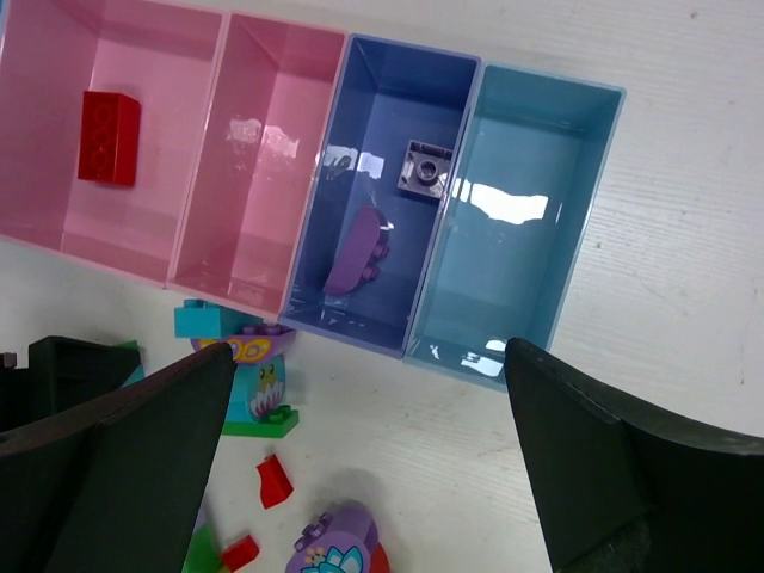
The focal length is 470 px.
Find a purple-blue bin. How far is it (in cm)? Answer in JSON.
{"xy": [401, 104], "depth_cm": 32.2}
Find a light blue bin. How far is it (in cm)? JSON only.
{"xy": [540, 130], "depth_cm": 30.8}
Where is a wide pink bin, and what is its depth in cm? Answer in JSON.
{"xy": [147, 50], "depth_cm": 35.1}
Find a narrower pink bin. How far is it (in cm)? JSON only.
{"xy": [279, 66], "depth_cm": 33.1}
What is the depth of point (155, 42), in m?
0.34
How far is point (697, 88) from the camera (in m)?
0.29
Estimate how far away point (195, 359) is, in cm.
12.5
